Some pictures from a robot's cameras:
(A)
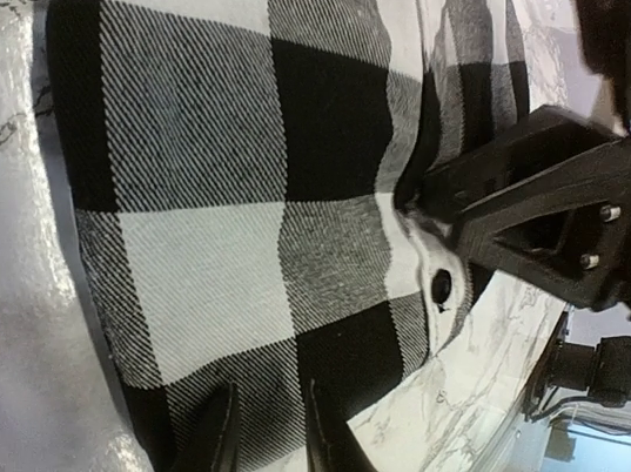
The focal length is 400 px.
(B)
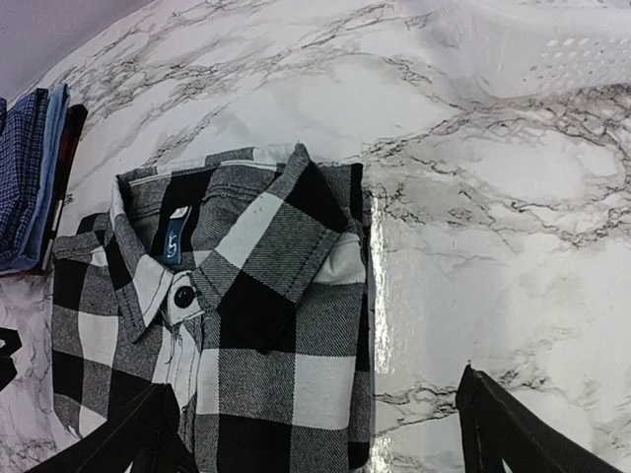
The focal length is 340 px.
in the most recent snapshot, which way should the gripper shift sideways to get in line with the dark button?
left
